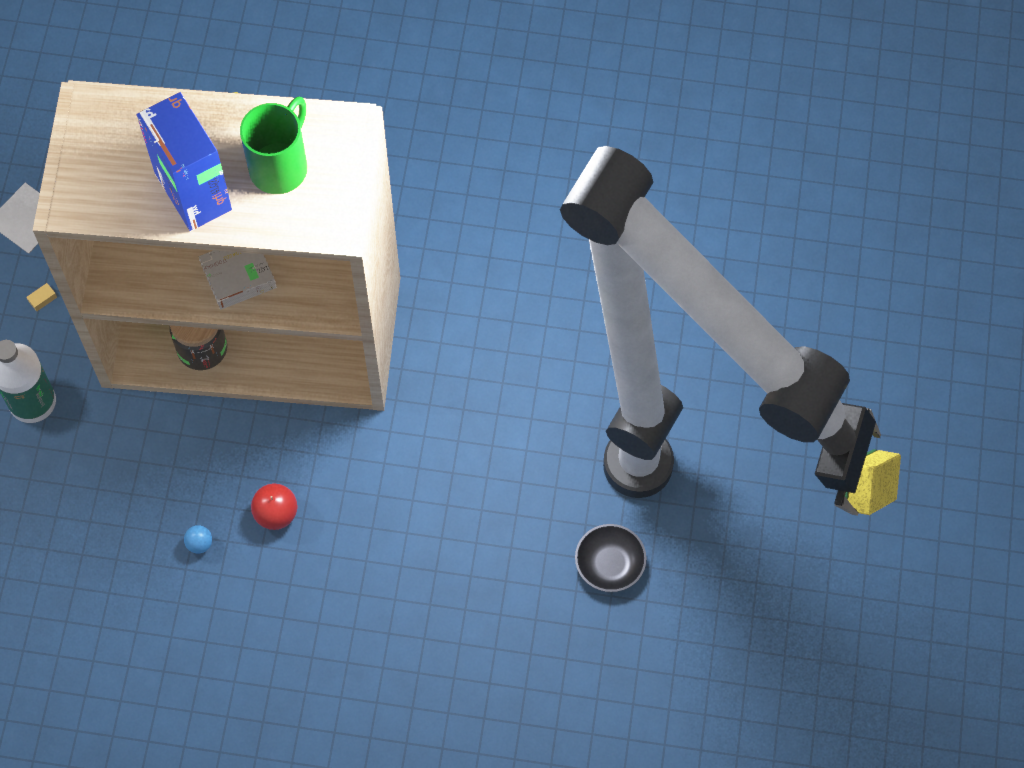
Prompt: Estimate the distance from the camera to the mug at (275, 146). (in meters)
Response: 2.82 m

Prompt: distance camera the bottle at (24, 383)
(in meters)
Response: 3.10 m

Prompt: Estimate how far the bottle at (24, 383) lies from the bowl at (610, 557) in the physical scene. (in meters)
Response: 0.86 m

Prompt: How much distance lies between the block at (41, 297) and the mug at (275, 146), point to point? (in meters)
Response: 0.64 m

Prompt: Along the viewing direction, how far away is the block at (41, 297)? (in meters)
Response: 3.28 m

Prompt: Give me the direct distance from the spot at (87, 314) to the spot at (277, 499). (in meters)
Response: 0.37 m

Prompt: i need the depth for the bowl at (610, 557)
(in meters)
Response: 3.13 m

